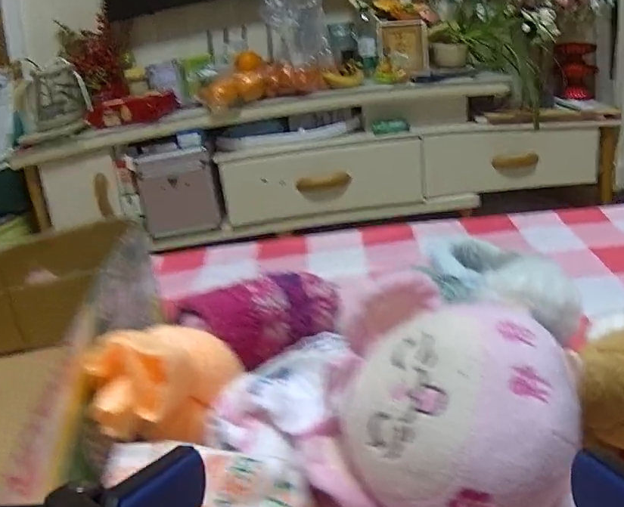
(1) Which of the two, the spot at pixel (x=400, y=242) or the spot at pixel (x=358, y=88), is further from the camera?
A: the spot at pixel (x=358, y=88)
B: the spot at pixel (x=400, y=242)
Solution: A
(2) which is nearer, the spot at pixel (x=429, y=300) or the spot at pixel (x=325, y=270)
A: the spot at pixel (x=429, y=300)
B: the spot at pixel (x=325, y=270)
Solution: A
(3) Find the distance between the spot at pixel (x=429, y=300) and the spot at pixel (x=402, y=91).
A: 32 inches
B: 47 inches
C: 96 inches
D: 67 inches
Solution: B
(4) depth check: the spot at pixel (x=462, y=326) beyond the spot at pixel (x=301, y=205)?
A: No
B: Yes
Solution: A
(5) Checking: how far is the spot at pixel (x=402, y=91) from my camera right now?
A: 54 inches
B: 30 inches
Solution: A
